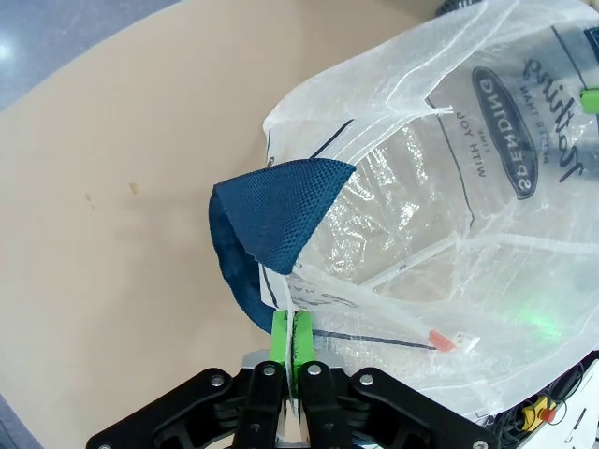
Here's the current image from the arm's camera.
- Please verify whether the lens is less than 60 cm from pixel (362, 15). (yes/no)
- yes
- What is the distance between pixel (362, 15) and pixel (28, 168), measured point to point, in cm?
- That's roughly 46.4 cm.
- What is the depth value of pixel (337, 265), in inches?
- Looks like 15.3 in.
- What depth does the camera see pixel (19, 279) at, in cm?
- About 31.6 cm from the camera.
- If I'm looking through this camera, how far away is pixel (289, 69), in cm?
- I'd say 36.5 cm.
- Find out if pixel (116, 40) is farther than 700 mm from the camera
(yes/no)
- no
